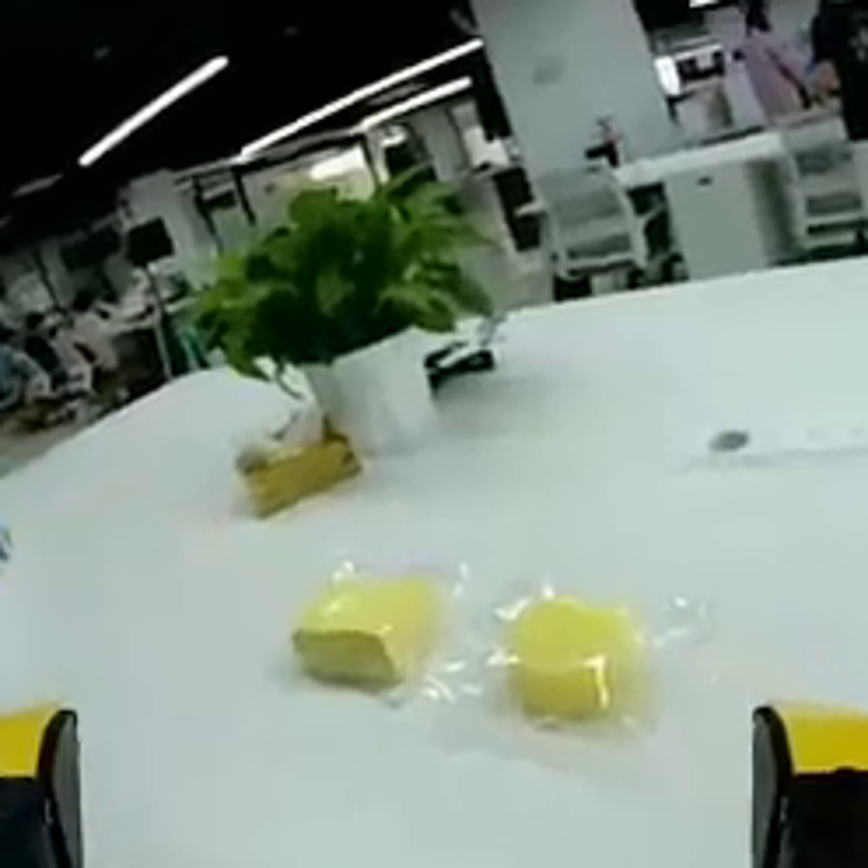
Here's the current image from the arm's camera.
toward the pale yellow square silicone block near (x=365, y=635), the camera-relative depth direction for the potted plant: closer
Considering only the image's vertical axis, the way the pale yellow square silicone block near (x=365, y=635) lies from the potted plant is down.
